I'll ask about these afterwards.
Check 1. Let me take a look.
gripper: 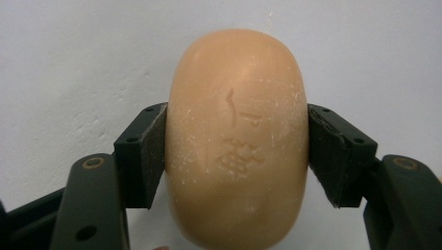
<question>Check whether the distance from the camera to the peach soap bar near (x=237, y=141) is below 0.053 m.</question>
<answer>no</answer>
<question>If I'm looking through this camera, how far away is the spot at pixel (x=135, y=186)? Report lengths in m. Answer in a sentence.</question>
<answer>Its depth is about 0.076 m.</answer>
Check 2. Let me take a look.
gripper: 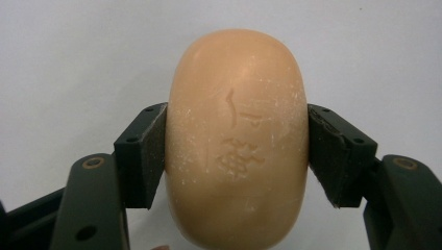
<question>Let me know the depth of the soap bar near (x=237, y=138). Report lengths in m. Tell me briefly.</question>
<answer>Around 0.081 m.</answer>
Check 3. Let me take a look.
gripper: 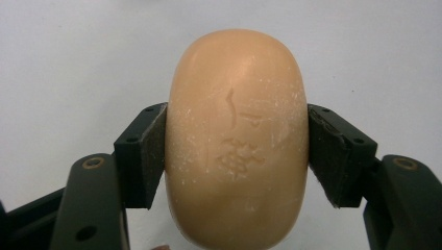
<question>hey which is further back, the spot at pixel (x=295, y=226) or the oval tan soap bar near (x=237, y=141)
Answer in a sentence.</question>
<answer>I think the spot at pixel (x=295, y=226).</answer>
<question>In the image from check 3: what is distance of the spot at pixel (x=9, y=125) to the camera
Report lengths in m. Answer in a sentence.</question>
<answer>It's roughly 0.173 m from the lens.</answer>
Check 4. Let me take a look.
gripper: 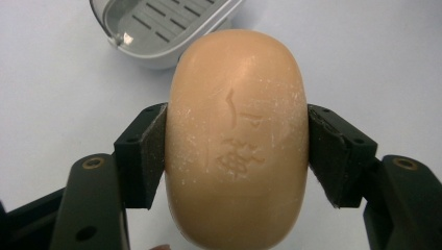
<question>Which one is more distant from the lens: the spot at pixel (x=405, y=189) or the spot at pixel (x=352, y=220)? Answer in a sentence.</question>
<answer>That's the spot at pixel (x=352, y=220).</answer>
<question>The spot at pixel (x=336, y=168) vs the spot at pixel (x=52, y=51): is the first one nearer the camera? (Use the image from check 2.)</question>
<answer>yes</answer>
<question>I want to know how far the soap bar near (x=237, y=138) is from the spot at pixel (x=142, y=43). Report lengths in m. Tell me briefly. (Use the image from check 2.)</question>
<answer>About 0.105 m apart.</answer>
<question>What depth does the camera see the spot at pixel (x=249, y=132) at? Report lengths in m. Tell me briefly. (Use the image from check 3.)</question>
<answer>0.081 m or so.</answer>
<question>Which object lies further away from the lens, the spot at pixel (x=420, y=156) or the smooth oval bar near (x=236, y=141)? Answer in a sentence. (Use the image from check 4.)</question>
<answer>That would be the spot at pixel (x=420, y=156).</answer>
